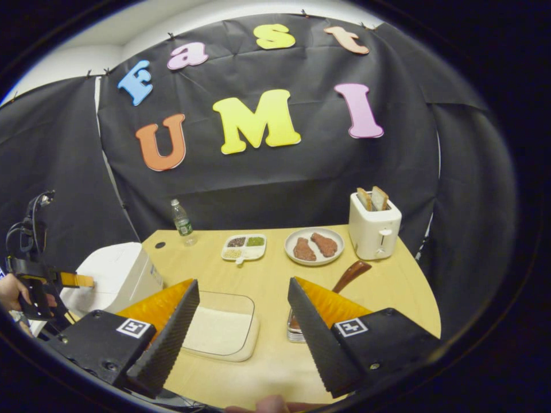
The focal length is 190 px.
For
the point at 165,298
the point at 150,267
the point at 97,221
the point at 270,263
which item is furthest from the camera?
the point at 97,221

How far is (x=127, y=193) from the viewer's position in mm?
777

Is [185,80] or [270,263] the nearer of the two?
[270,263]

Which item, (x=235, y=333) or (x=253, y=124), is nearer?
(x=235, y=333)

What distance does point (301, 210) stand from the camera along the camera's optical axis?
2.646 feet

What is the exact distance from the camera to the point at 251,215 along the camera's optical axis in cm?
83.1

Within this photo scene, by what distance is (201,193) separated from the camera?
2.677 feet

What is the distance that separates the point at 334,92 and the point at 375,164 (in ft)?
1.295

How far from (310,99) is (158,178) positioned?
0.853 metres

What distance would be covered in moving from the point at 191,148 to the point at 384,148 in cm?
88.4

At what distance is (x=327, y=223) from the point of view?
81.8cm

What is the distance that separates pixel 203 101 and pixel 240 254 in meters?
0.774

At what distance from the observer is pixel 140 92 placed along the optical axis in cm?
59.7

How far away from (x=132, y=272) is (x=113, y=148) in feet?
2.848

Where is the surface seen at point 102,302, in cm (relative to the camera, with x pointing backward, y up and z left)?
(-17.9, -21.1, 31.5)

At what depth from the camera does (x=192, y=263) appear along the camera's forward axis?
56.0 cm

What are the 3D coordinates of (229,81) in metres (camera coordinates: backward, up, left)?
(-0.640, 0.660, 0.172)

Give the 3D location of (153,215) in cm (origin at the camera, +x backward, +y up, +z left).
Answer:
(-86.7, -5.5, 67.8)

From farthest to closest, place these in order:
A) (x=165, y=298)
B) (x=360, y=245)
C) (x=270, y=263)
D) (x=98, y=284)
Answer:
(x=270, y=263) → (x=360, y=245) → (x=98, y=284) → (x=165, y=298)

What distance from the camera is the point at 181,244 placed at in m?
0.698

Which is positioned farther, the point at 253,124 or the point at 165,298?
the point at 253,124

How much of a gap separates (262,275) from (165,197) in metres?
0.694

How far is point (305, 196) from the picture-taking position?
785mm
